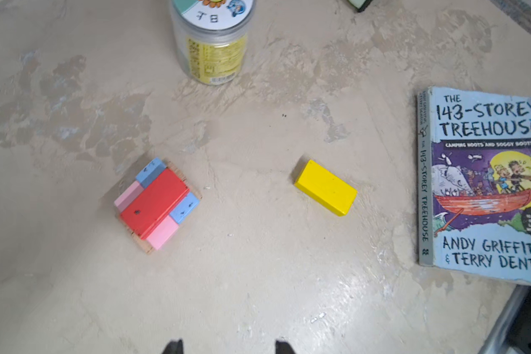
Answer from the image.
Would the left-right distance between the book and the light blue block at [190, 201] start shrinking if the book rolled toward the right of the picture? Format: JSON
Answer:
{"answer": "no"}
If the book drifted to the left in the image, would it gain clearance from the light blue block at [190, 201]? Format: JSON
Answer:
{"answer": "no"}
